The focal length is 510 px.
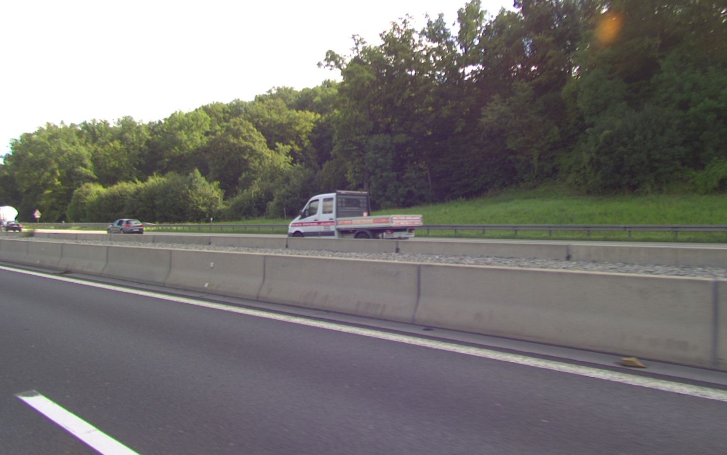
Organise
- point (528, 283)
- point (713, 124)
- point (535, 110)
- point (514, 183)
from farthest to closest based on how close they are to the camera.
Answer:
point (514, 183) > point (535, 110) > point (713, 124) > point (528, 283)

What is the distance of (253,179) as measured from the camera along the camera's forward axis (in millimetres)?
75274

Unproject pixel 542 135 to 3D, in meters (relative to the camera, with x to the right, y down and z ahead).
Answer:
(16.54, -8.34, 47.49)

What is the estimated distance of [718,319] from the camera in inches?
202

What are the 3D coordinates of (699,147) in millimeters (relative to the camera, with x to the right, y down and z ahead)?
(24698, -5756, 38065)

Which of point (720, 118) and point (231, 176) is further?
point (231, 176)

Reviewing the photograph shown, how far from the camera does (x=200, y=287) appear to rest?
1075 centimetres

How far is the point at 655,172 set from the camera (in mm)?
39168

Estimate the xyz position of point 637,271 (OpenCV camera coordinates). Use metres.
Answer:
(3.65, 0.57, 6.92)

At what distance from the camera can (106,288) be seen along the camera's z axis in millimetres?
11738

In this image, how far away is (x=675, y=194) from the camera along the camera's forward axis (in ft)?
122

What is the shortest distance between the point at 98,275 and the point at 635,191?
3689cm

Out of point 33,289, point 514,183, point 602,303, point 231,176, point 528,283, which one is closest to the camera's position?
point 602,303

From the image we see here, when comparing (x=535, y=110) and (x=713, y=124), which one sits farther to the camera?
(x=535, y=110)

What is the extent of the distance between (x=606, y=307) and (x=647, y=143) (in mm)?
36532

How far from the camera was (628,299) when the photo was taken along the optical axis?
5.65m

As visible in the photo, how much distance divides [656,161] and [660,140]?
1761mm

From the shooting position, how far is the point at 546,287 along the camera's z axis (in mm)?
6212

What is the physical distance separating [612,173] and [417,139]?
22.7 meters

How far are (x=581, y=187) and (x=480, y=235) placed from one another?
707 inches

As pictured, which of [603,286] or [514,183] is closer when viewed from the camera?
[603,286]

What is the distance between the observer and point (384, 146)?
5345 centimetres

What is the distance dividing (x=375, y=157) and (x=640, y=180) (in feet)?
81.1
